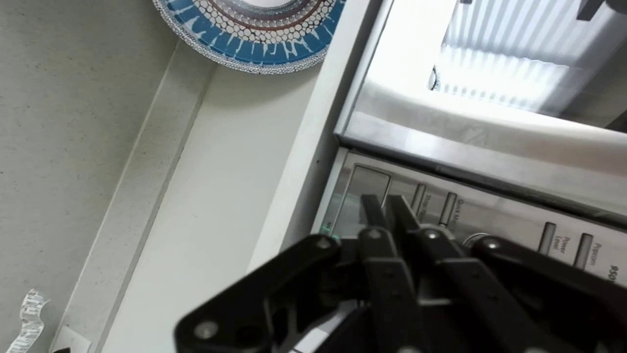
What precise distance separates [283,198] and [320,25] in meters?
0.525

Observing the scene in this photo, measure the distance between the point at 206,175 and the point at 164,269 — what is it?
199 mm

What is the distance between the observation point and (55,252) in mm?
663

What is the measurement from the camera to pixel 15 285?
2.016ft

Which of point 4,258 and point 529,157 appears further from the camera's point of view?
point 4,258

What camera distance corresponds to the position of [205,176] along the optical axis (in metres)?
0.714

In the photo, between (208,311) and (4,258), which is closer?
(208,311)

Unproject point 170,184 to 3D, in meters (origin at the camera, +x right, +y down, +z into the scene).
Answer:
(-0.297, 0.013, 0.732)

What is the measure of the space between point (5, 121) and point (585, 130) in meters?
0.696

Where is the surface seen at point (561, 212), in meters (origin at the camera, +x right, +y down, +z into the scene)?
(0.158, 0.022, 0.231)

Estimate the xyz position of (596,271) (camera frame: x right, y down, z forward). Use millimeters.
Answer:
(172, 58, 221)

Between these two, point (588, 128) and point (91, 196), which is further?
point (91, 196)

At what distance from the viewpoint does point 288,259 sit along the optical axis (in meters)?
0.110

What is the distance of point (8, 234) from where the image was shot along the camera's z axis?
58.0cm

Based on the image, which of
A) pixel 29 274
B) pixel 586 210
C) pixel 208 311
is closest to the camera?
pixel 208 311

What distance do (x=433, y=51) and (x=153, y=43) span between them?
0.650 meters

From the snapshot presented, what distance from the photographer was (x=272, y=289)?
0.096 metres

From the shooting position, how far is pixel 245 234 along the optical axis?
2.196 ft

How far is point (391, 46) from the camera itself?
0.261 metres

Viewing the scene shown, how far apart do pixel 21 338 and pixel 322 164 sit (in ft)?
2.204

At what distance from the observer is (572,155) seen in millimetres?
218

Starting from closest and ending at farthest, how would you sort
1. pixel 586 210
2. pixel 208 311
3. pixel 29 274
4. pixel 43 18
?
pixel 208 311 < pixel 586 210 < pixel 43 18 < pixel 29 274

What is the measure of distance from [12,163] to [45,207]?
99 millimetres
